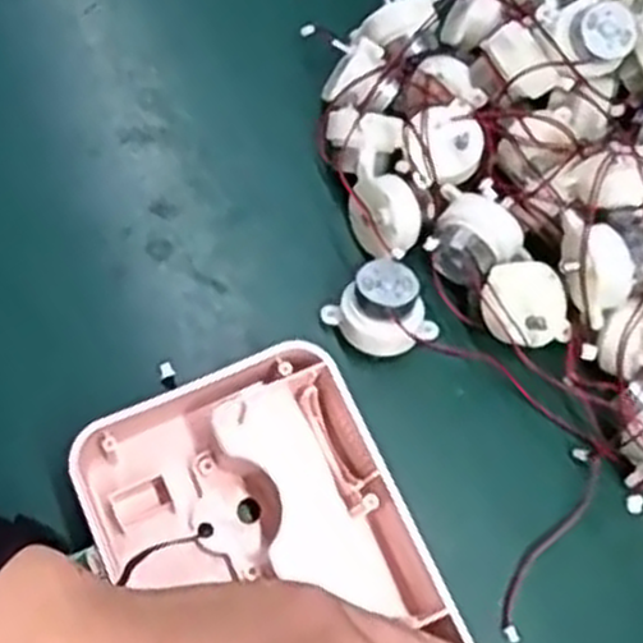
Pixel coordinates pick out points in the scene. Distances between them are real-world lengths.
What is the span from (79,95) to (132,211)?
63mm

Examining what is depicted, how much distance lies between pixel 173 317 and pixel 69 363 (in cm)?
4.5

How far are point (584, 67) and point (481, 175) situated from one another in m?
0.060

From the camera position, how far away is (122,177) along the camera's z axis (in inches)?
16.08

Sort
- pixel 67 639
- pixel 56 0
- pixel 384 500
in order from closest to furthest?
1. pixel 67 639
2. pixel 384 500
3. pixel 56 0

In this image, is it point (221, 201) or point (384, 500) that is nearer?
point (384, 500)

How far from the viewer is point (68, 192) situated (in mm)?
404

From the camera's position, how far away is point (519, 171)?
0.408 meters

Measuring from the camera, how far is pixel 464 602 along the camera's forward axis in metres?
0.372

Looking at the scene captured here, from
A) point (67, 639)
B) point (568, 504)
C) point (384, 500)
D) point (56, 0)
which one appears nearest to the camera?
point (67, 639)

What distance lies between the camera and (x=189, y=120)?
42.5 centimetres

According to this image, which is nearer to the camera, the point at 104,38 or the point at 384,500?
the point at 384,500

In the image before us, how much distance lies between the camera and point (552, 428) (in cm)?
40.0

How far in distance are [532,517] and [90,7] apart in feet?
0.947

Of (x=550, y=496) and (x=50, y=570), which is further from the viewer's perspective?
(x=550, y=496)

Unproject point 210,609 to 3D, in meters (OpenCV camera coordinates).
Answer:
(-0.031, 0.079, 0.281)

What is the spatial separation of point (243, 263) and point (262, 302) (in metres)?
0.019

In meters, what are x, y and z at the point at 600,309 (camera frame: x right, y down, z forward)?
(0.101, -0.006, 0.379)

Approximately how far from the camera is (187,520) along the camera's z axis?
0.366m

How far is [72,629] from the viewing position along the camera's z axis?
0.266 meters

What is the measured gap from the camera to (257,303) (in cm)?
39.9

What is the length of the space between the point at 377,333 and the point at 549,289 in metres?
0.069

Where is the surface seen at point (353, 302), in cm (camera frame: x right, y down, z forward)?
(1.2, -0.8, 38.4)
